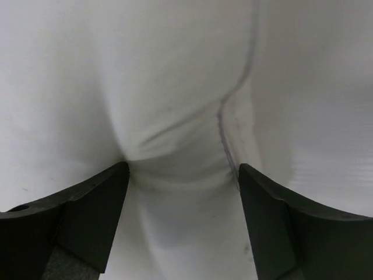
Q1. Point (54, 81) — depth?
A1. 5.0 inches

Q2. Report the depth value at point (144, 157).
A2. 5.6 inches

Q3. Can you estimate how far point (54, 81) is from the pillow at (174, 87)?
A3. 2.7 inches

